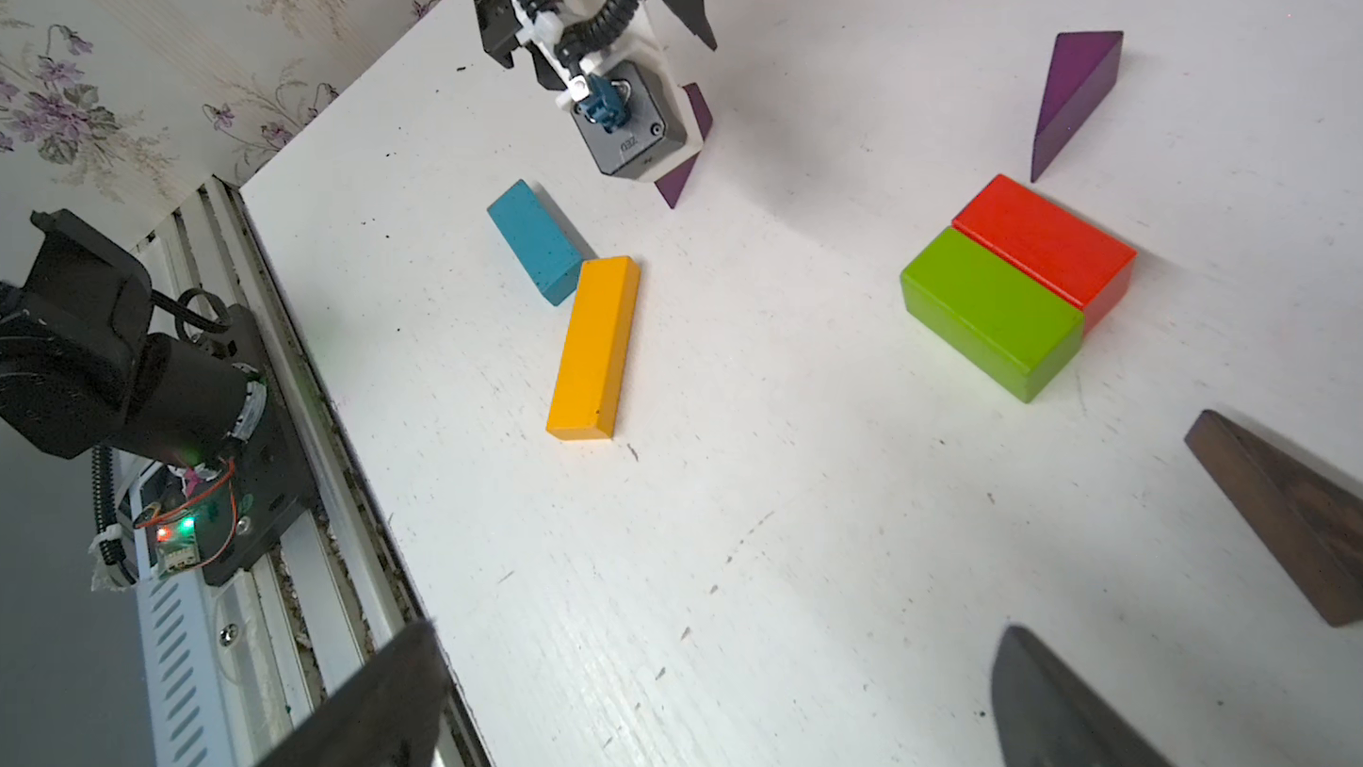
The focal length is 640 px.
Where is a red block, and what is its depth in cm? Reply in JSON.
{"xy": [1024, 227], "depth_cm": 24.9}
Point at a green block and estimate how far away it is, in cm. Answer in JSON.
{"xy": [973, 298], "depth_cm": 24.4}
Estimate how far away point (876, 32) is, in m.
0.372
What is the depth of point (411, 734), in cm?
8.8
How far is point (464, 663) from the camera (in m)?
0.279
